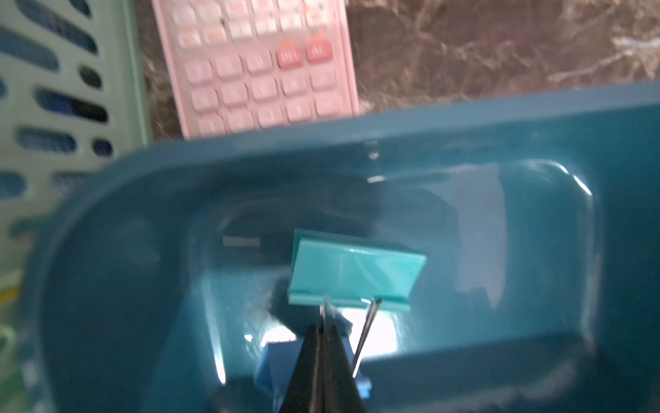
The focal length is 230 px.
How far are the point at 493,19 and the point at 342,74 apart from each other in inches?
3.31

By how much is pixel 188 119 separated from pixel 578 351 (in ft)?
0.78

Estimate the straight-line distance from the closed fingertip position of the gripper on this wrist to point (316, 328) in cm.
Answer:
0.8

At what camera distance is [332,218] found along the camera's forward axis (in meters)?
0.12

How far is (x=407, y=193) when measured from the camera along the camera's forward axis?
12.3 cm

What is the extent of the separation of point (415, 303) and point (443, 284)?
19 millimetres

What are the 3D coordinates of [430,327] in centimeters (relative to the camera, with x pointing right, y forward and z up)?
(6.1, 13.1, -6.4)

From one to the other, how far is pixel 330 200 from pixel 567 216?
0.434 feet

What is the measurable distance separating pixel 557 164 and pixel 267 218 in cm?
15.8

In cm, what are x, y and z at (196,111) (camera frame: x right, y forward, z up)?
(-5.4, 9.9, 3.8)

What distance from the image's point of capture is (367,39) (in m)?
0.11

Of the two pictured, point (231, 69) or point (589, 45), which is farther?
point (589, 45)

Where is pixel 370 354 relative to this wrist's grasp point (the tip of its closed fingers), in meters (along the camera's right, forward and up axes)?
(0.027, 0.035, -0.028)

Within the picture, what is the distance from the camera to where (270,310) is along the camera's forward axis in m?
0.12

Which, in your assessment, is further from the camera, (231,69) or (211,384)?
(211,384)

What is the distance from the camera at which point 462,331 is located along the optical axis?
0.13m

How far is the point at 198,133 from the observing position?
10.0 centimetres

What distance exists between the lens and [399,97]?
0.386 feet

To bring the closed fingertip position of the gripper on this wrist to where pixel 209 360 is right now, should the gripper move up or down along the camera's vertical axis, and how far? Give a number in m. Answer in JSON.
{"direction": "down", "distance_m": 0.027}

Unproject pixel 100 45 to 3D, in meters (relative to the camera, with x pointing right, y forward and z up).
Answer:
(-0.092, 0.095, 0.062)

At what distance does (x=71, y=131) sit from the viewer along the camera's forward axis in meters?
0.09

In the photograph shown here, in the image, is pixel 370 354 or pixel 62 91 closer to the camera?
pixel 62 91

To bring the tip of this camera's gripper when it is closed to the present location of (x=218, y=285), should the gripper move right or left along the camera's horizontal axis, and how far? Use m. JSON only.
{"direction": "left", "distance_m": 0.054}

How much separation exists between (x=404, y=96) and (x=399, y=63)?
15 mm

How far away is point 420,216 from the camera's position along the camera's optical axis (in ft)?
0.41
